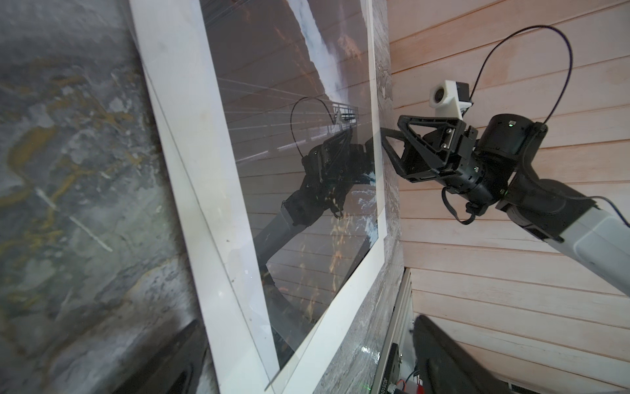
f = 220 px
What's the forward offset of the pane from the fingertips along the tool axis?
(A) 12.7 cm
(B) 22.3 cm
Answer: A
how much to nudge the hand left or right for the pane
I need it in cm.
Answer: Left 1.1 cm.
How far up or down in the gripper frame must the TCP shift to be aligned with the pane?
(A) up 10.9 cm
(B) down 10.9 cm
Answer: A
